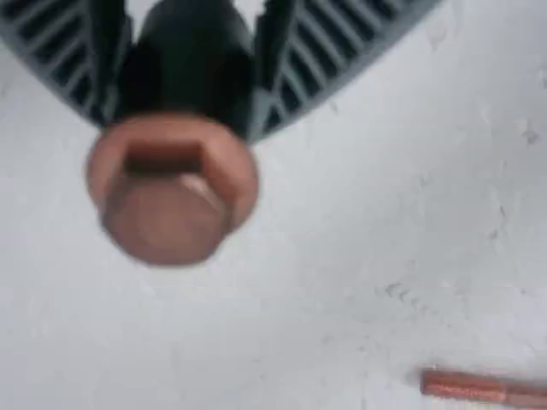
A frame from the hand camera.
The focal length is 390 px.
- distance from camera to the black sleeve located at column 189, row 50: 7.6 cm
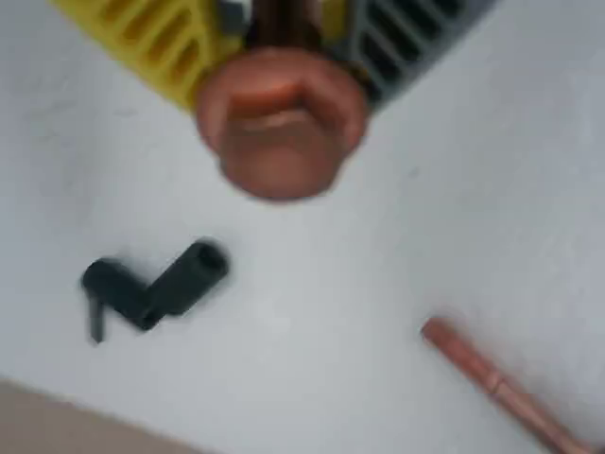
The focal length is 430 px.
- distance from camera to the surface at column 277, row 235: 30.6 cm
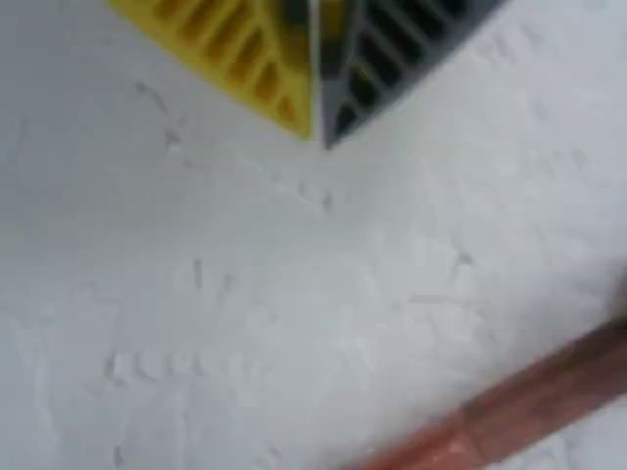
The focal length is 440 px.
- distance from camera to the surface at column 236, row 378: 15.2 cm
